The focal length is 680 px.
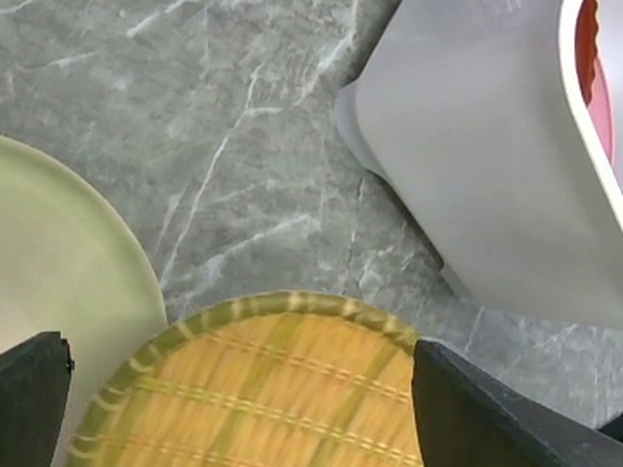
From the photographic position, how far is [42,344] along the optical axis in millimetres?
131

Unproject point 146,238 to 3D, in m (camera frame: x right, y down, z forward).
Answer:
(-0.086, 0.003, 0.349)

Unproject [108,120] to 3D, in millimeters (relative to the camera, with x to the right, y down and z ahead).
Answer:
(-101, -56, 335)

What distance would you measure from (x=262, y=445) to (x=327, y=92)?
0.250 metres

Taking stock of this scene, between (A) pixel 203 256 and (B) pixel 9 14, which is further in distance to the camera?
(A) pixel 203 256

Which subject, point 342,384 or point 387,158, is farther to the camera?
point 387,158

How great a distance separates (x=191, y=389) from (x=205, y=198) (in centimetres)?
13.7

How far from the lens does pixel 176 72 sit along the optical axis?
36.6 cm

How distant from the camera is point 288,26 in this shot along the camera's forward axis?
1.410ft

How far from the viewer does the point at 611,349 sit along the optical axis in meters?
0.794

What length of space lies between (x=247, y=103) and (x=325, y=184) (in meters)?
0.080

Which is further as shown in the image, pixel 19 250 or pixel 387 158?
pixel 387 158

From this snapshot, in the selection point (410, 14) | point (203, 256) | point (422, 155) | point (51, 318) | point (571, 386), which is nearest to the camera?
point (51, 318)

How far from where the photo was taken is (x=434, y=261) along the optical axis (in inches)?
21.16

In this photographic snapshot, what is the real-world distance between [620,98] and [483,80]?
35.8 centimetres

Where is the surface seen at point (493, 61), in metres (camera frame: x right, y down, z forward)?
(0.092, -0.087, 0.356)

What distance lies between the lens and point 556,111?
1.107 ft

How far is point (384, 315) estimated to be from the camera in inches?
10.97

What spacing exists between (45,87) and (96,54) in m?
0.033

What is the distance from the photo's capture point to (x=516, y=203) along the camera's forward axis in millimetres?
407

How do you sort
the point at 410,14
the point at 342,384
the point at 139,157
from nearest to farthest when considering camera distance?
the point at 342,384 → the point at 139,157 → the point at 410,14

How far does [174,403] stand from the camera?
0.875ft

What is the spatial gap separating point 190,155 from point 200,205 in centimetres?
2.8
